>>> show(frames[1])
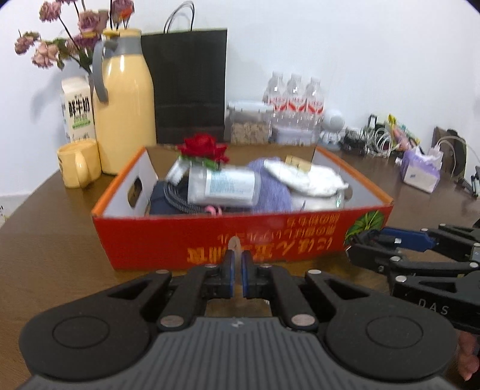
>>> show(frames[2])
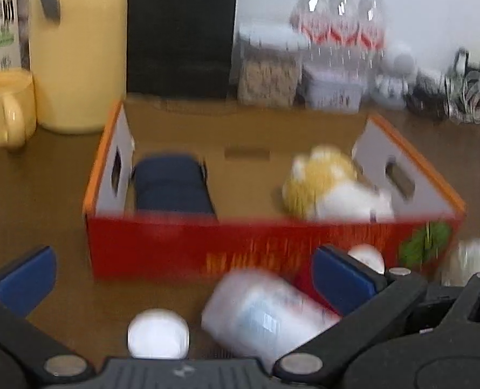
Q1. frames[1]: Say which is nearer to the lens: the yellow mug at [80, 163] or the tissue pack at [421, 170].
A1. yellow mug

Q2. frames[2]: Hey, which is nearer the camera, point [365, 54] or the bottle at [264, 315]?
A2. bottle at [264, 315]

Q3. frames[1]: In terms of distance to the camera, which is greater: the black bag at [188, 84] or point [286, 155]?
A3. black bag at [188, 84]

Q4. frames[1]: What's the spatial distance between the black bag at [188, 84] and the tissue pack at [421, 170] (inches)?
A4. 25.1

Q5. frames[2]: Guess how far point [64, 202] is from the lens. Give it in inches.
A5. 15.0

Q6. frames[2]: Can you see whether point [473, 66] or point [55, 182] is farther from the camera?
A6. point [473, 66]

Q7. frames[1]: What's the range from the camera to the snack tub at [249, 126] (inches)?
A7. 21.5

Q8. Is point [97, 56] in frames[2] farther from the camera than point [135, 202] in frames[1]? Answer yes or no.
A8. Yes.

